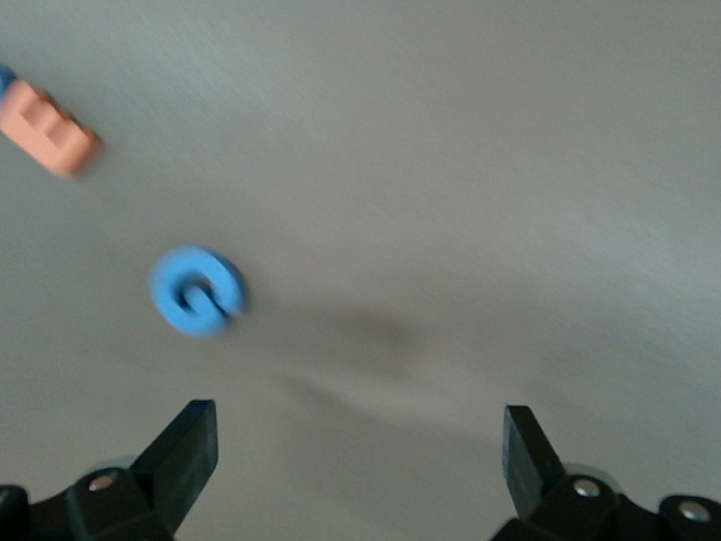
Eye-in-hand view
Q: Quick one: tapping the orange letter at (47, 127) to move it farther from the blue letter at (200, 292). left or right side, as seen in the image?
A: Right.
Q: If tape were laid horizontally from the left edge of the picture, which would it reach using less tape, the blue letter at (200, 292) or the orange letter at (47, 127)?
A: The orange letter.
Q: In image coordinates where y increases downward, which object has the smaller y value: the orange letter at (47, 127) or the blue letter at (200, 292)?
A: The orange letter.
